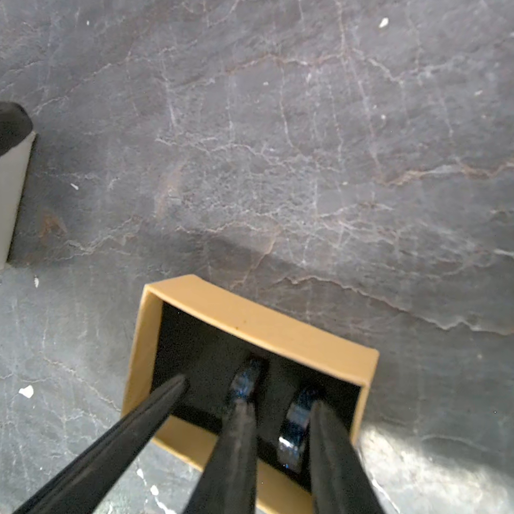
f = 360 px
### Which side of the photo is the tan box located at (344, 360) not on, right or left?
left

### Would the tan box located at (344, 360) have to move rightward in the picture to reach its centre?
no

